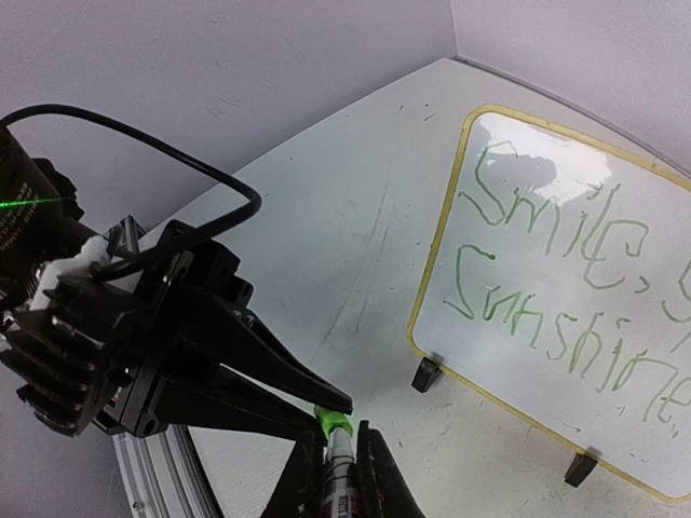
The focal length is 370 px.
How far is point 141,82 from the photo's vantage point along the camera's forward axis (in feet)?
1.504

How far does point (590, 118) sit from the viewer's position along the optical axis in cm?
47.6

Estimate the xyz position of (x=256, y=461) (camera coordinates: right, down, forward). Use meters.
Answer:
(-0.079, 0.195, 0.318)

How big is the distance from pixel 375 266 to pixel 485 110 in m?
0.232

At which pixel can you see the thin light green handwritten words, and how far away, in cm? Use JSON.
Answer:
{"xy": [586, 277], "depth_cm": 20.1}

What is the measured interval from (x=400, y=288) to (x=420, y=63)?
1.711 feet

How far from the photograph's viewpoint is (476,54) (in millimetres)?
661

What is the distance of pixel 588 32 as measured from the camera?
40.7 cm

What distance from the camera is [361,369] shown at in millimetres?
349

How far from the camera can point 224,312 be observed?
0.148m

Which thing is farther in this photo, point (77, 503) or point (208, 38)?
point (208, 38)

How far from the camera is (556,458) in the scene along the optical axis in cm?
24.6

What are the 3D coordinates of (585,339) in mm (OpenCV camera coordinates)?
(166, 54, 209)

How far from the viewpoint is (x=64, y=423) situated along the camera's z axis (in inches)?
2.49

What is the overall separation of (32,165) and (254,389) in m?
0.149

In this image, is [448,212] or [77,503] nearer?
[448,212]

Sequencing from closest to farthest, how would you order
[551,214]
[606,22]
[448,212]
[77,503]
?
1. [551,214]
2. [448,212]
3. [77,503]
4. [606,22]

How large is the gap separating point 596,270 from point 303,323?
29.2 cm
